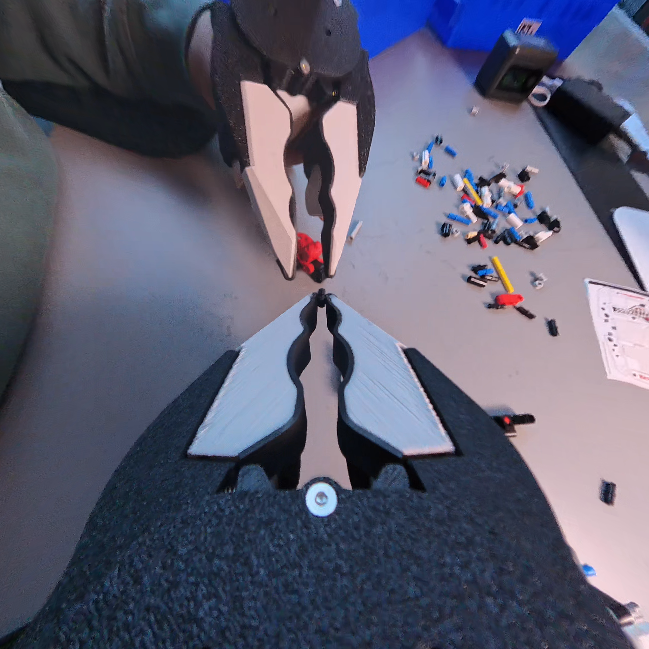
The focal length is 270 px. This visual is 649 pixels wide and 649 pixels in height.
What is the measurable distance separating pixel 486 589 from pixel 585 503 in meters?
0.241

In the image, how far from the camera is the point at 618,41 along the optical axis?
2.737 meters

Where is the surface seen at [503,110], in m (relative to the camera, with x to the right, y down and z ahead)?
(0.258, -0.309, 0.393)

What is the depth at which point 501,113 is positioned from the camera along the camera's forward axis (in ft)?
1.276

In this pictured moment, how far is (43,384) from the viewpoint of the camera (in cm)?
16.5

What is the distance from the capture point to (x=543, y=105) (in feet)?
1.376

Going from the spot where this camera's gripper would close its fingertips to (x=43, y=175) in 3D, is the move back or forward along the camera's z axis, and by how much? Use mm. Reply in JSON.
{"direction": "forward", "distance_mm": 53}

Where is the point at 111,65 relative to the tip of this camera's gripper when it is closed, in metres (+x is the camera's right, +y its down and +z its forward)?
(-0.175, -0.197, 0.070)

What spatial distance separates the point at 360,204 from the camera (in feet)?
0.889

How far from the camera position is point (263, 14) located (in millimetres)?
135

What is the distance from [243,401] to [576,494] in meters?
0.259

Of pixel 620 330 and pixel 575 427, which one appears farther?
pixel 620 330

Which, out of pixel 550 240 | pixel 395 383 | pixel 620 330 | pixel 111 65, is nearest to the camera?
pixel 395 383

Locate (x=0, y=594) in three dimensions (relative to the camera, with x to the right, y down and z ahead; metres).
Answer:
(-0.154, 0.129, 0.130)

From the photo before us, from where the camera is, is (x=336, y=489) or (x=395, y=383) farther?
(x=395, y=383)

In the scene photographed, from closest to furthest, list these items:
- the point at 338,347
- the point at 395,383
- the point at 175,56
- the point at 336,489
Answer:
the point at 336,489
the point at 395,383
the point at 338,347
the point at 175,56

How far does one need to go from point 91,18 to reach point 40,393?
27.7 cm

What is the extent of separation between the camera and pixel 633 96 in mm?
2241

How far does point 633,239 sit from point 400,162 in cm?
29.3

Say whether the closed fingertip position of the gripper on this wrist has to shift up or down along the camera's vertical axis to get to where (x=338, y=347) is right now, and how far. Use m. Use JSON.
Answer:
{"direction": "down", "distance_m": 0.023}

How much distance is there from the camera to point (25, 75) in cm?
23.0

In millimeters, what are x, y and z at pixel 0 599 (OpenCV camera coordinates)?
(-153, 130, 129)

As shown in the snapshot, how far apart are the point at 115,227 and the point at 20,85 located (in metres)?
0.162

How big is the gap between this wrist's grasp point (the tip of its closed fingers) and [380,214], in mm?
162

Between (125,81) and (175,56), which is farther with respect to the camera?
(125,81)

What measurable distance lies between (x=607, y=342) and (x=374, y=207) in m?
0.256

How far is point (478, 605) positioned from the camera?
0.040 meters
